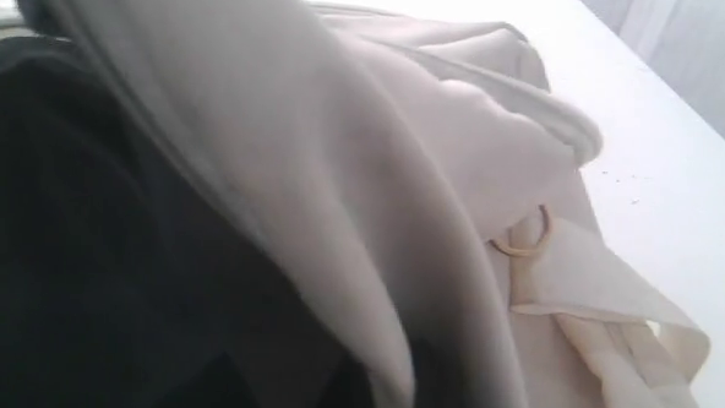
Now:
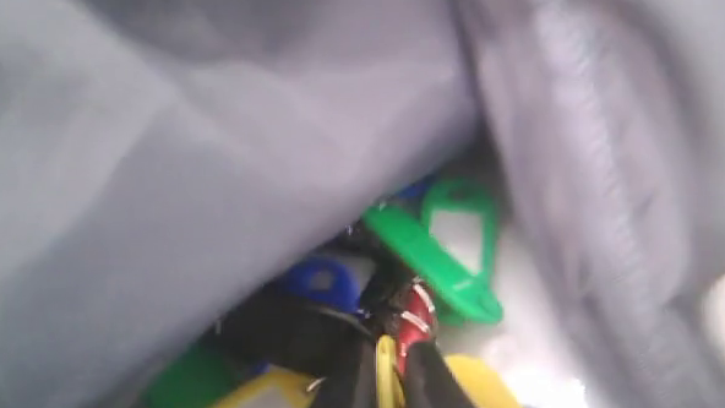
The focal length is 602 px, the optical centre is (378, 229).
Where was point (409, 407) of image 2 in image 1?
on the gripper
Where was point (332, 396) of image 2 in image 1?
on the gripper
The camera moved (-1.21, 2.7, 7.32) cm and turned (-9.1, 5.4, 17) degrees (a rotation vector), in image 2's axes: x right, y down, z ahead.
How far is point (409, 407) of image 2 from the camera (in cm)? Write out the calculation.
Same point in image 1: it moves with the camera, so can't triangulate
Depth ~ 9.5 cm
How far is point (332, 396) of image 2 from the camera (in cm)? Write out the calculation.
Same point in image 1: it moves with the camera, so can't triangulate
Depth ~ 9.5 cm
